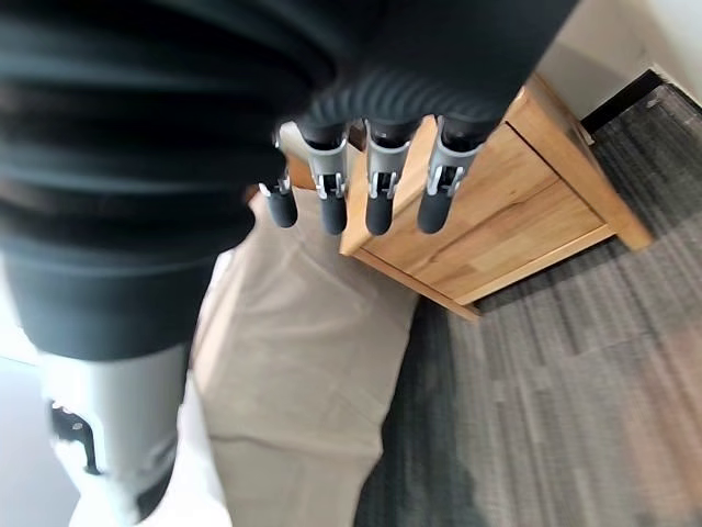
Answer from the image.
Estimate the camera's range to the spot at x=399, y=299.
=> Approx. 0.856 m
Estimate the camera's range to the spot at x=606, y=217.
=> Approx. 0.554 m
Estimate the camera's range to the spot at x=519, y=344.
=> Approx. 0.703 m
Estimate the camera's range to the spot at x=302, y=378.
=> Approx. 0.624 m
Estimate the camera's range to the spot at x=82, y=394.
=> Approx. 0.066 m
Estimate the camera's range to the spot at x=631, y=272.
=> Approx. 0.598 m
